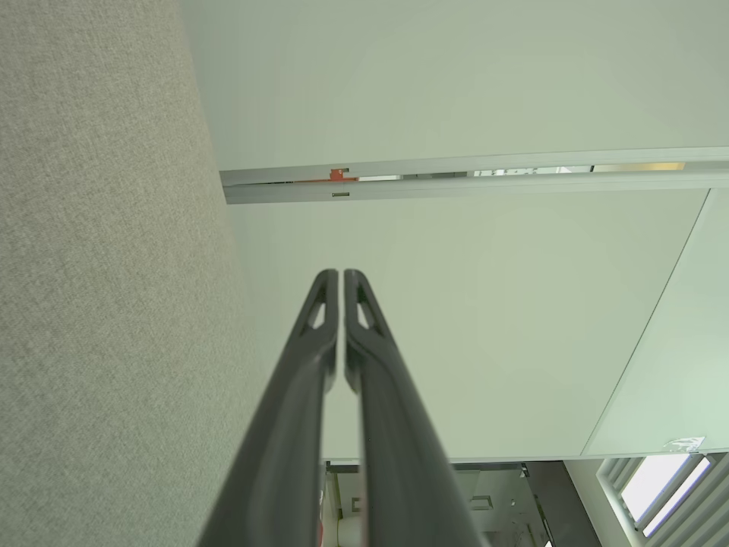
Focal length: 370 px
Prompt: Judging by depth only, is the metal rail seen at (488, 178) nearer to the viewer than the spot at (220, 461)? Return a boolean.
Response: false

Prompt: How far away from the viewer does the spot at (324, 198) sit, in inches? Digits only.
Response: 29

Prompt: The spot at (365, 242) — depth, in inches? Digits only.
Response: 32

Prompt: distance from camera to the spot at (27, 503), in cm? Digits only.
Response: 15

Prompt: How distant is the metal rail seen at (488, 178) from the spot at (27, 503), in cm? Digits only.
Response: 77

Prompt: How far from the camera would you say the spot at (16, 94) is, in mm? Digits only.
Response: 140

